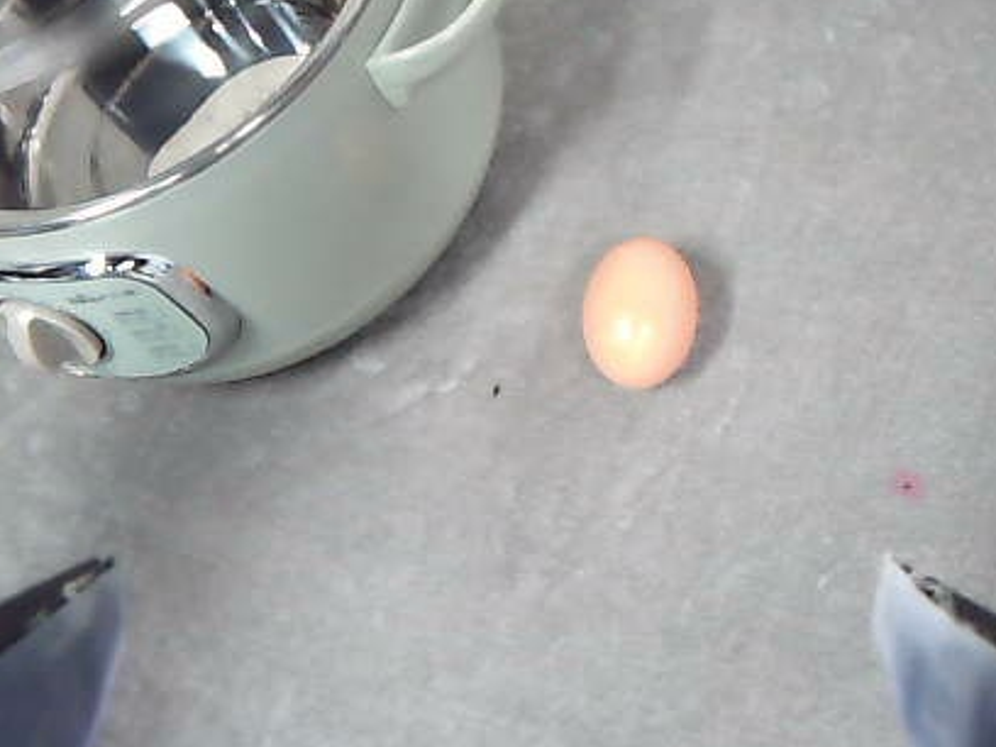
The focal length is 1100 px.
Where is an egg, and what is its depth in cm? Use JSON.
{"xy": [643, 299], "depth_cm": 39.2}
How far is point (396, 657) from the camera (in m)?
0.399
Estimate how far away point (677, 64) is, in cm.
47.8
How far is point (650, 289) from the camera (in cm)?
39.4
